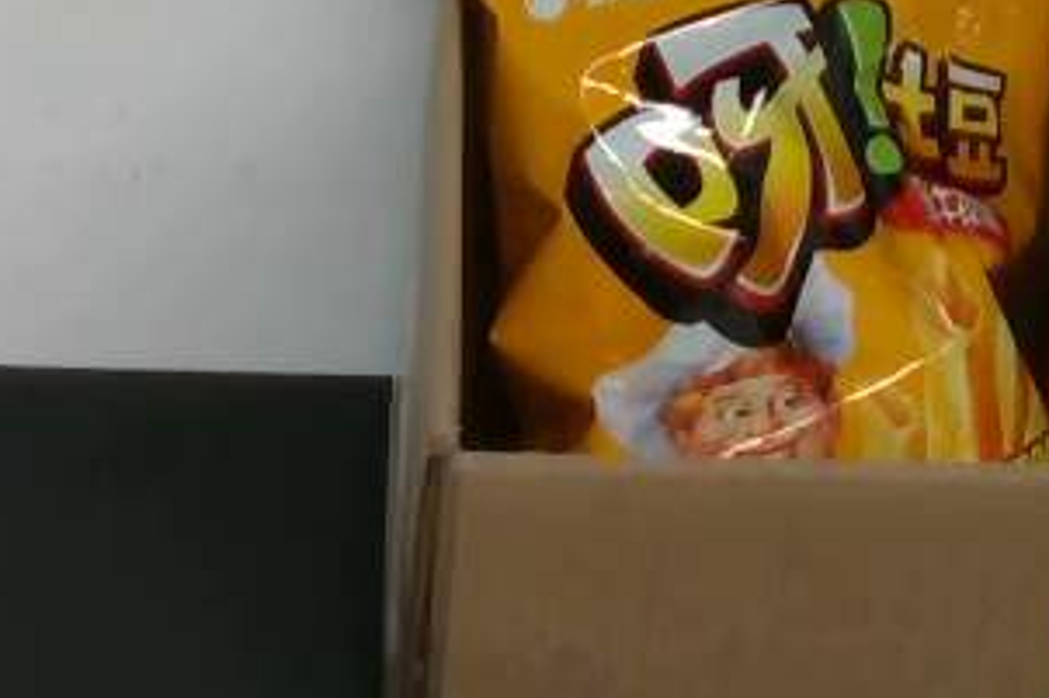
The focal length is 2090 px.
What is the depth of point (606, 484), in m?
0.38
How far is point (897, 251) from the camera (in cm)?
49.5
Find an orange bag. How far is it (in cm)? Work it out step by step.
Pixel: (769, 164)
Endpoints: (495, 162), (1044, 182)
Apparent span = √((1044 - 495)² + (182 - 162)²) = 549 px
True span ≈ 14.6 cm
Depth = focal length · true span / apparent span = 2090 · 14.6 / 549 = 55.6 cm
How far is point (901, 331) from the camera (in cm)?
48.7
